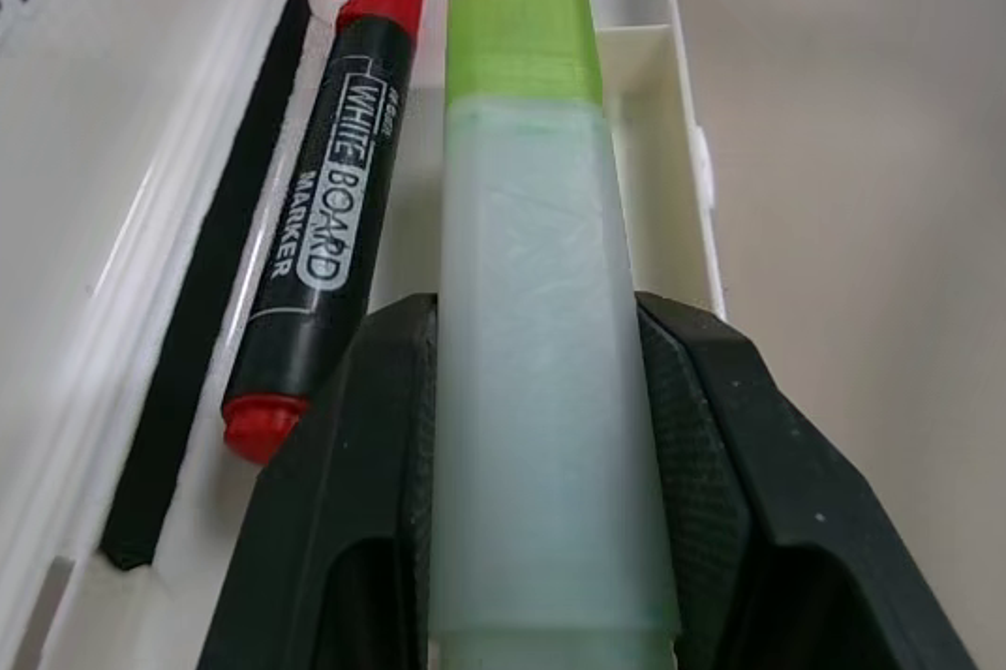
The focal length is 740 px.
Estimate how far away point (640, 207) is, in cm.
14.2
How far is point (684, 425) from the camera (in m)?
0.072
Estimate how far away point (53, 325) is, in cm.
10.6
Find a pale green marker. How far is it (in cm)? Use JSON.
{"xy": [554, 614], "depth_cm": 7.0}
